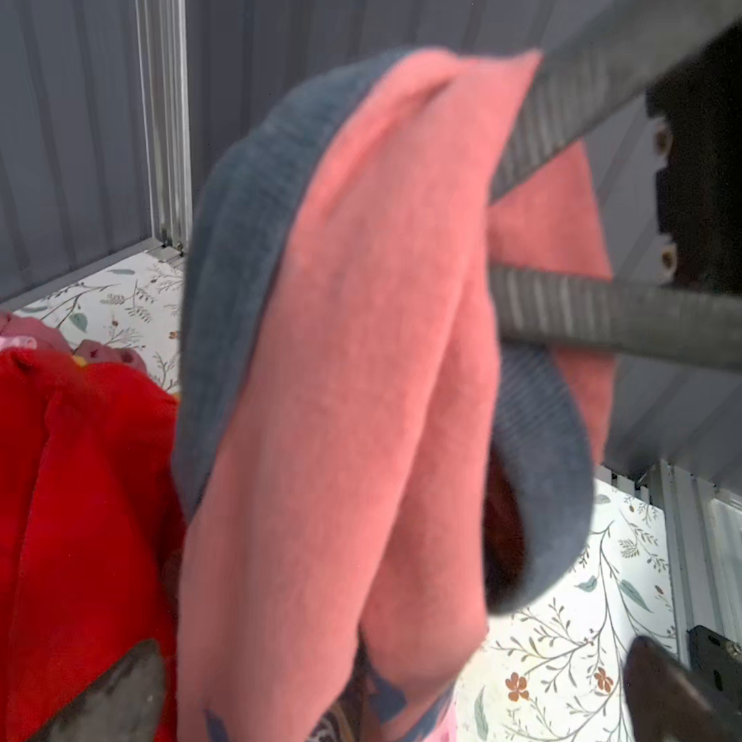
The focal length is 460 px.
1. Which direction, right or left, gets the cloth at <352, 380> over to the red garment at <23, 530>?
Left.
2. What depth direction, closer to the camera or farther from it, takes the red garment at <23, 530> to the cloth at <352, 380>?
Closer.
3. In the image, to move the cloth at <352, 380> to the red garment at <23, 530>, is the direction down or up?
Down.
